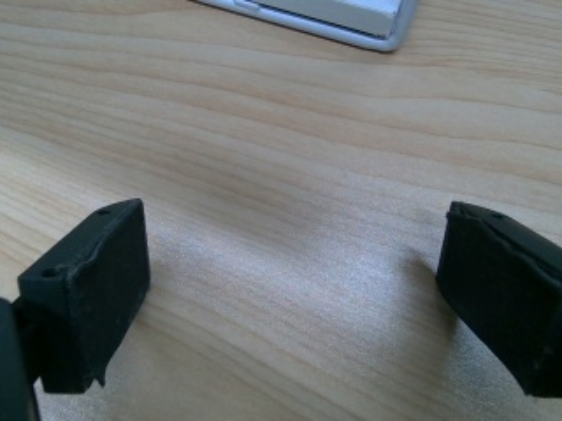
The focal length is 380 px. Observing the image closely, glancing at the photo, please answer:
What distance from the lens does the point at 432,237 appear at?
11.1 cm

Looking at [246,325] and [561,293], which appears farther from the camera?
[246,325]

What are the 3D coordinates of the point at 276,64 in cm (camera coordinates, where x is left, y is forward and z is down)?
(0.2, 14.0, -5.4)

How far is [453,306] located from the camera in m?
0.097

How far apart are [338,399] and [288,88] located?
9.9 cm

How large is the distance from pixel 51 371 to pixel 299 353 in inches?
2.15

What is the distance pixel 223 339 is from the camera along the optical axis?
9.5cm

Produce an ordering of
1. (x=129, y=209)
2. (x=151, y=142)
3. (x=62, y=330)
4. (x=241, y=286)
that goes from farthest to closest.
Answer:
(x=151, y=142), (x=241, y=286), (x=129, y=209), (x=62, y=330)

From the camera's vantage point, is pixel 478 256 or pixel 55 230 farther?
pixel 55 230

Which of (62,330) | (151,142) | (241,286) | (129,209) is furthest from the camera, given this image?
(151,142)

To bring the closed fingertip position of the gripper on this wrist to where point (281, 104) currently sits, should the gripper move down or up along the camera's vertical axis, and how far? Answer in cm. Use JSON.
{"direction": "up", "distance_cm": 4.3}

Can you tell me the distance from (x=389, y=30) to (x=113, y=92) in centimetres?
9.9

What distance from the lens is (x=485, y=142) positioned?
128 millimetres

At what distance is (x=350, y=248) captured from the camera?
108mm

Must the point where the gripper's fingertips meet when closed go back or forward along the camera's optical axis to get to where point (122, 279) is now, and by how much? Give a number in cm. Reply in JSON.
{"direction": "back", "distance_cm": 3.8}

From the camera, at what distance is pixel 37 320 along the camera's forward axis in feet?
0.192

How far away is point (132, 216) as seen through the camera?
0.080 m

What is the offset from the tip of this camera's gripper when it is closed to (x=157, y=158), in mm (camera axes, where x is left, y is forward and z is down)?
(43, 6, -23)

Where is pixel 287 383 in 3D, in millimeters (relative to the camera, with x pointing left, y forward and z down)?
(-1, 91, 41)

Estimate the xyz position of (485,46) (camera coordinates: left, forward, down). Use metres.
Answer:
(-0.078, 0.150, -0.063)

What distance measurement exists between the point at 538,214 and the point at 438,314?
0.047 m

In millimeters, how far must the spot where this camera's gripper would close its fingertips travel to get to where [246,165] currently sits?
26

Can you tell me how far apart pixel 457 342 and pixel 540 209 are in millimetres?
51

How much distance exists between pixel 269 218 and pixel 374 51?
8.1 centimetres

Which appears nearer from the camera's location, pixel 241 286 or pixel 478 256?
pixel 478 256

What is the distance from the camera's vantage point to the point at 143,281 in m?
0.094

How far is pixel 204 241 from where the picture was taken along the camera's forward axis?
107 mm
